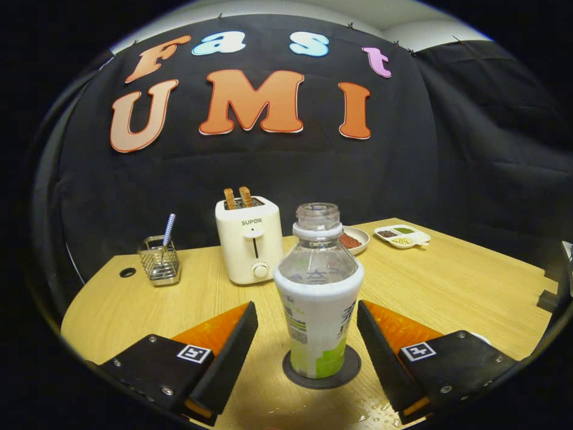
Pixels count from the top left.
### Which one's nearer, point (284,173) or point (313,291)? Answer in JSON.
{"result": "point (313,291)"}

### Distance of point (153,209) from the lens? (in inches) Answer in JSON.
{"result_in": 21.4}

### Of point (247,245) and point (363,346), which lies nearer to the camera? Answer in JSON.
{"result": "point (363,346)"}

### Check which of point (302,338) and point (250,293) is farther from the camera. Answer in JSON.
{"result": "point (250,293)"}

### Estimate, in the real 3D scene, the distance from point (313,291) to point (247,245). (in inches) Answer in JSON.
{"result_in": 10.2}

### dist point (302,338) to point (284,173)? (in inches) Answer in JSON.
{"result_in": 22.3}

